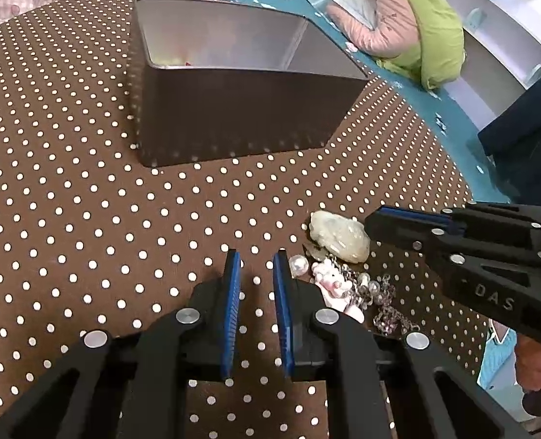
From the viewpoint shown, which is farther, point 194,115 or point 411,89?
point 411,89

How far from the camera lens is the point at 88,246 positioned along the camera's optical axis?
0.125 meters

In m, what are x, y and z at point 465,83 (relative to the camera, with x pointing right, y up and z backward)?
(1.092, 0.704, -1.255)

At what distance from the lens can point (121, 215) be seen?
0.461ft

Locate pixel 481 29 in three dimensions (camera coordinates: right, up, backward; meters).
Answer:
(1.144, 0.943, -1.029)

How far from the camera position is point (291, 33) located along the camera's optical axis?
0.216m

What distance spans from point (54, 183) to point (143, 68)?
8.2cm

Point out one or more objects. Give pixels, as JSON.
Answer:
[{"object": "silver chain", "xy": [392, 316]}]

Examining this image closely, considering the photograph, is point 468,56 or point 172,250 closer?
point 172,250

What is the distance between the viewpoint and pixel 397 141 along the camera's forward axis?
27.8 centimetres

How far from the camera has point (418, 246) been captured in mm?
144

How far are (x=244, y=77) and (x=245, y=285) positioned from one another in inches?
4.06

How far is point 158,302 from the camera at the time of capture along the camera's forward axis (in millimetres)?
127

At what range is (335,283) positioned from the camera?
0.155 metres

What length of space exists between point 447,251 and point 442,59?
4.425ft

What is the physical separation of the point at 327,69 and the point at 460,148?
1119 mm

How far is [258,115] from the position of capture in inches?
6.34

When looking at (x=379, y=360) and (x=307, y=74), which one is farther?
(x=307, y=74)
